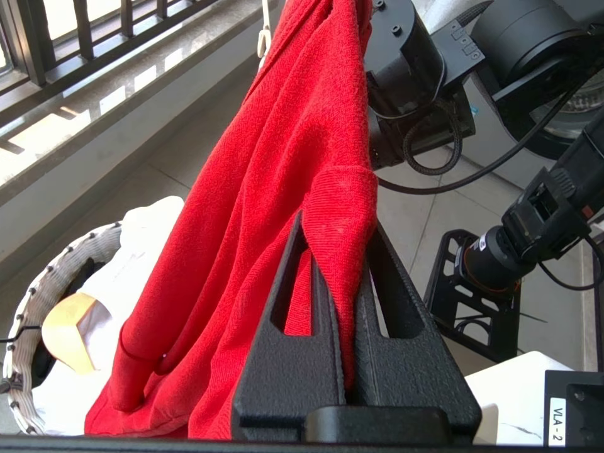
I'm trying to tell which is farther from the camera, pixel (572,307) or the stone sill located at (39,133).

pixel (572,307)

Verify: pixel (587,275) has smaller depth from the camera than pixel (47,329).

no

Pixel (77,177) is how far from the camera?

approximately 37.2 in

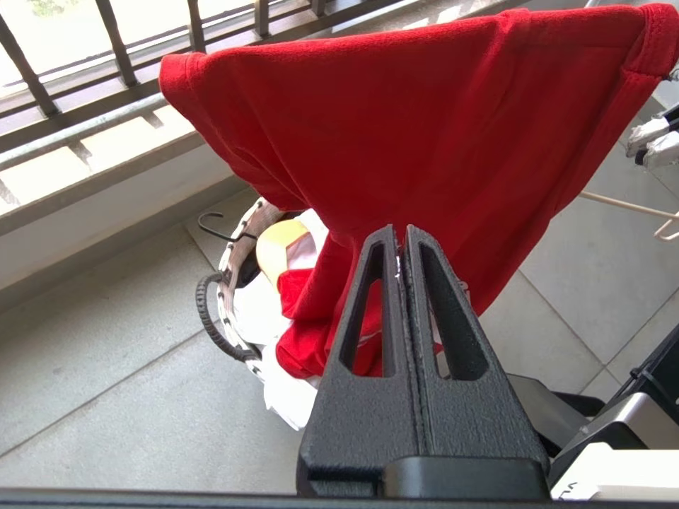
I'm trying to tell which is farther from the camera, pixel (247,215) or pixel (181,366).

pixel (181,366)

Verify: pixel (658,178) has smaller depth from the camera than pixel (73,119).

no

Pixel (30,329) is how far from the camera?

approximately 36.2 in

